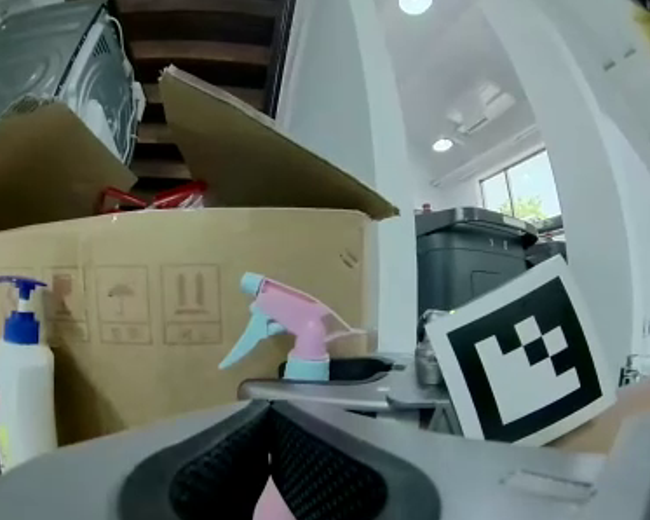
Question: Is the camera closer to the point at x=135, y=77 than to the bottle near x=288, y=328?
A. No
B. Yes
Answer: A

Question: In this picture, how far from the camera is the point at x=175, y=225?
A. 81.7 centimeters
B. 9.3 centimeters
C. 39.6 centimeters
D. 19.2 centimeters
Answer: D

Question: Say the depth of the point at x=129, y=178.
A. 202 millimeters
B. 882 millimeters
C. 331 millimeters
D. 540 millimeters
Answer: D

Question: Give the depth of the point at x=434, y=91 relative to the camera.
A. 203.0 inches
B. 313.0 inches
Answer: A

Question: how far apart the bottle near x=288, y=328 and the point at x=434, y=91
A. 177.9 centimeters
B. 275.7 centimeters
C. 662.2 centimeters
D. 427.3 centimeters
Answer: C

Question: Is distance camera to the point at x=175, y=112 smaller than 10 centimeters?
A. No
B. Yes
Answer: A

